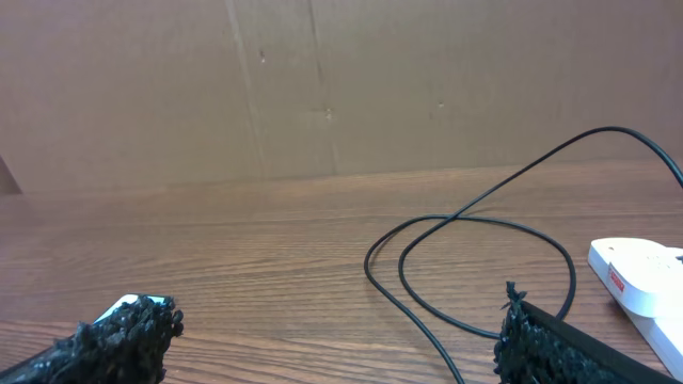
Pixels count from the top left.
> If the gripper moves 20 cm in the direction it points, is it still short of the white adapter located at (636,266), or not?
No
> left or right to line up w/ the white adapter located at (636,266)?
Right
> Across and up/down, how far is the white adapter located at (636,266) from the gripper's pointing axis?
Right by 22.8 cm and down by 9.1 cm
